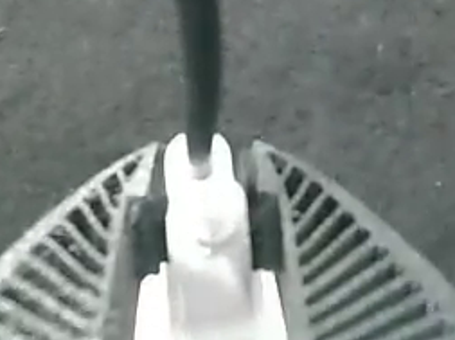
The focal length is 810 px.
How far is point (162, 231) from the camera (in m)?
0.119
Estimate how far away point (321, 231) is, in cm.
10.9
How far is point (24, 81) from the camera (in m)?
0.183
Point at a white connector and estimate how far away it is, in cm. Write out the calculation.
Location: (207, 286)
Edges: (165, 246), (249, 238)
Size in pixels = √((249 - 165)² + (246 - 238)²) = 84 px
Physical size ≈ 1.2 cm
Depth = focal length × physical size / size in pixels = 810 × 1.2 / 84 = 11.6 cm
